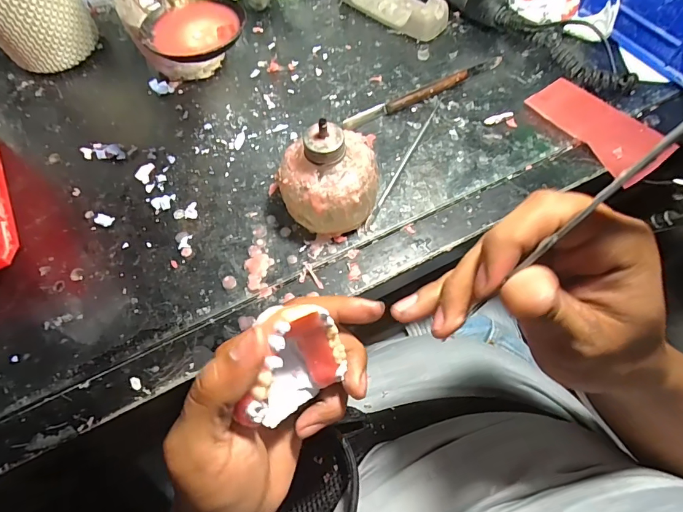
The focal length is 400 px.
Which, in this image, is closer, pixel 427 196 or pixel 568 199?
pixel 568 199

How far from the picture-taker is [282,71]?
1.329ft

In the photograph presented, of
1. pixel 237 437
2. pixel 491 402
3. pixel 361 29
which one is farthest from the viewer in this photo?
pixel 361 29

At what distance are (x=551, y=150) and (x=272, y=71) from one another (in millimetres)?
275

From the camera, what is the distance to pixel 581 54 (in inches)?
16.11

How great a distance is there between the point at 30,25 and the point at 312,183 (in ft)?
1.049

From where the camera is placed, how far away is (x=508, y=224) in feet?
0.580

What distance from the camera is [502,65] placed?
15.71 inches

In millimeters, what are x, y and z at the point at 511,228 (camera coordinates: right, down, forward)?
(74, -12, 175)

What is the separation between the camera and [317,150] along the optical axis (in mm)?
275

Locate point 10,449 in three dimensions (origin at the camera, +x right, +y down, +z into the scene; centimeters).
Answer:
(-21.7, 12.7, 26.5)

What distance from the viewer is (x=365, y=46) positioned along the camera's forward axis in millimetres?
420

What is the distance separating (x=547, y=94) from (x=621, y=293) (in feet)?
0.864

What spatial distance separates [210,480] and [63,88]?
0.417 meters

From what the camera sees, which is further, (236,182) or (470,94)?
(470,94)

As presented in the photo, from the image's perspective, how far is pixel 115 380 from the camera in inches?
11.15

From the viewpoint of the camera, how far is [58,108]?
15.52 inches

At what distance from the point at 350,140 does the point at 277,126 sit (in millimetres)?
111

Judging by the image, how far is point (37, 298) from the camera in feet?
1.016

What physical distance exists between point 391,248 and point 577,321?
6.33 inches

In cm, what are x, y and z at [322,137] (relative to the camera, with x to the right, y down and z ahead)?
(-1.3, -8.1, 27.7)

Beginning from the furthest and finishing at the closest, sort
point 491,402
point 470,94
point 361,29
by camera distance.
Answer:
point 361,29, point 470,94, point 491,402
